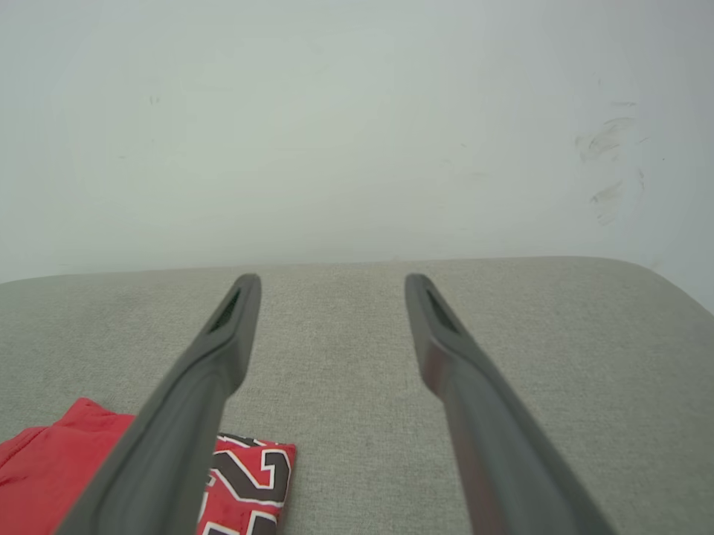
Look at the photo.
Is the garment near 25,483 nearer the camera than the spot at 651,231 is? Yes
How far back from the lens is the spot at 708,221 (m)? Roughly 0.646 m.
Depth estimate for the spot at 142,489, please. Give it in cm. Somewhere near 5.1 cm.
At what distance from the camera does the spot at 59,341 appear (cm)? Approximately 40.2 cm.
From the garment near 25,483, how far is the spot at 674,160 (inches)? Around 34.9 in.
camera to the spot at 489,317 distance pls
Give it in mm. The depth is 391 mm.
